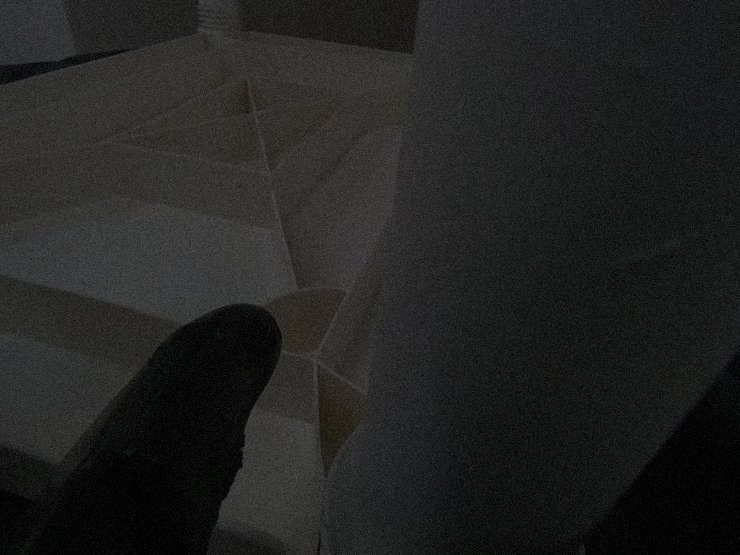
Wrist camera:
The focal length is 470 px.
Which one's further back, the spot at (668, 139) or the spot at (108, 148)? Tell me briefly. The spot at (108, 148) lies farther out.
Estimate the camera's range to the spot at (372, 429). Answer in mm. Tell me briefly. The camera is 65 mm from the spot at (372, 429).
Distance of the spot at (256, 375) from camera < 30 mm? nope
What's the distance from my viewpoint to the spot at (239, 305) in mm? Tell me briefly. It's roughly 91 mm from the lens.
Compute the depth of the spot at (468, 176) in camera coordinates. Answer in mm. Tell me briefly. Somewhere near 46 mm.
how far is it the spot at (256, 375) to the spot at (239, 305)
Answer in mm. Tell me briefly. About 17 mm, straight-line.
